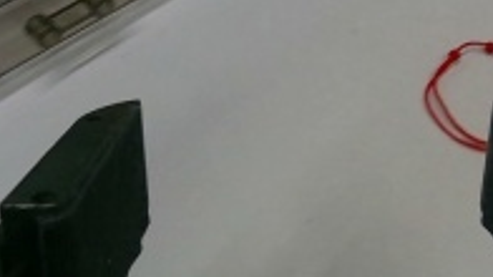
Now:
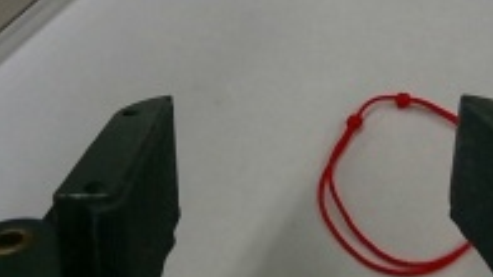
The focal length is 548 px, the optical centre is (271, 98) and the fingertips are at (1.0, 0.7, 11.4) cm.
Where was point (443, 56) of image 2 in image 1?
out of view
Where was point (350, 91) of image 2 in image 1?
[452, 35]
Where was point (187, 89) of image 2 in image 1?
[329, 20]
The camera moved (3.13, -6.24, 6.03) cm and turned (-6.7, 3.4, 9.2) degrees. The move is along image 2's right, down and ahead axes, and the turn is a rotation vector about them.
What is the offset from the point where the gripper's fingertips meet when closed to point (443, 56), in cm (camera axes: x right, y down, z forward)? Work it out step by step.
Match in image 1: out of view, so can't triangulate
Depth ~ 18.0 cm
Right of the camera = (x - centre x) * depth / focal length = (443 - 271) * 18.0 / 548 = 5.6 cm
Down from the camera = (y - centre y) * depth / focal length = (56 - 98) * 18.0 / 548 = -1.4 cm
Offset = (right, down, depth) - fingertips = (5.6, -1.4, 18.0) - (1.0, 0.7, 11.4) = (4.6, -2.1, 6.6) cm
Between the fingers? no
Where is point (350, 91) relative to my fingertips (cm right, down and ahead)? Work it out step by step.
Match in image 1: (452, 35)
Lens distortion: small
Corrected for the turn = (452, 35) rotated by (6.7, -3.4, -9.2) degrees = (403, -55)
Disparity in y = -55 - 91 = -146 px
Pixels from centre = -55 - 98 = -153 px
Depth = (focal length * move down - pixels from centre * move ahead) / disparity = (548 * (-6.24) - (-153) * 6.03) / (-146) = (-3419.52 - (-922.59)) / (-146) = -2496.93 / (-146) = 17.1 cm
Right of the camera = (x - centre x) * depth / focal length = (350 - 271) * 17.1 / 548 = 2.5 cm
Down from the camera = (y - centre y) * depth / focal length = (91 - 98) * 17.1 / 548 = -0.2 cm
Offset = (right, down, depth) - fingertips = (2.5, -0.2, 17.1) - (1.0, 0.7, 11.4) = (1.5, -0.9, 5.7) cm
Between the fingers? no
